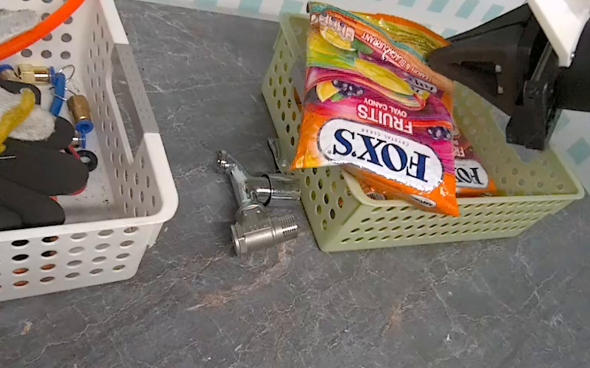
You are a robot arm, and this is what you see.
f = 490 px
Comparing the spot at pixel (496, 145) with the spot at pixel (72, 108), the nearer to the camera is the spot at pixel (72, 108).
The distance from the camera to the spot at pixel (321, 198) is 16.6 in.
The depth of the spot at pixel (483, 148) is 24.3 in.
